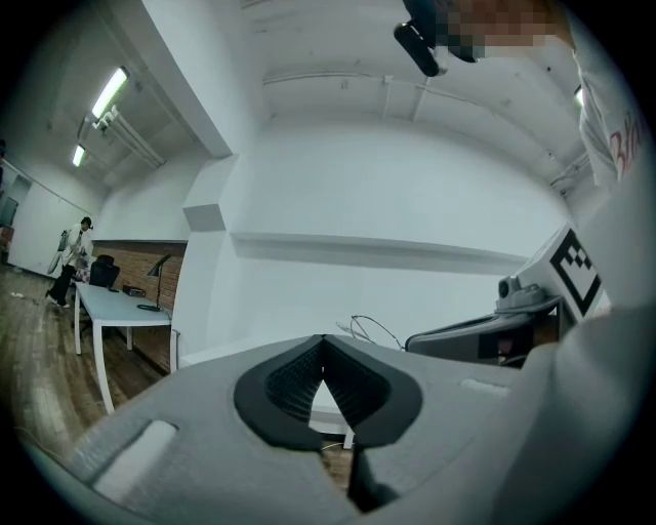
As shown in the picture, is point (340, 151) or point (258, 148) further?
point (258, 148)

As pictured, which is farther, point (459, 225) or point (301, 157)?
point (301, 157)

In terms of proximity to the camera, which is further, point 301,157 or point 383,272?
point 301,157

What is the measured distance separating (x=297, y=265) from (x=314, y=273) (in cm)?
13.6

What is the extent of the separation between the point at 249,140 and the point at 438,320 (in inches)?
88.18

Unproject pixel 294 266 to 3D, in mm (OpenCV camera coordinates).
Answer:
(-232, 44, 1099)

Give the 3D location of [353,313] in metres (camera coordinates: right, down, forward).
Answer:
(0.175, 0.354, 0.985)

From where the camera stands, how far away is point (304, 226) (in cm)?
99.4

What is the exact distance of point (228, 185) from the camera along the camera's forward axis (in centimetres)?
95.2

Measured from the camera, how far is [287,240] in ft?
3.64

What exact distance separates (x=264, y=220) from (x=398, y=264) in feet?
3.27

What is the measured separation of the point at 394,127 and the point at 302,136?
3.190 ft

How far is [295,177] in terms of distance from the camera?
3.678ft

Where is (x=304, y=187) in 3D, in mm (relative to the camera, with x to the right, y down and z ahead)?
(-163, -547, 1088)

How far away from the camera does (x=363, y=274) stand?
1.05 m

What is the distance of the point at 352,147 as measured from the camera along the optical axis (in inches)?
46.81

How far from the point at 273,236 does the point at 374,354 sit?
3.568 ft

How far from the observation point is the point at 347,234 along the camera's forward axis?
3.136 feet

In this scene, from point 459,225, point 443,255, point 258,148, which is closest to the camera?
point 459,225

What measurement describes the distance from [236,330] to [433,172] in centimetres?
204.1

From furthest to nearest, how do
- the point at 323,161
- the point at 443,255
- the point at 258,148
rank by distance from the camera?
1. the point at 258,148
2. the point at 323,161
3. the point at 443,255

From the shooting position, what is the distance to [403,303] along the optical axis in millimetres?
973

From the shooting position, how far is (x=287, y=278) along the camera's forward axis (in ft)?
3.54
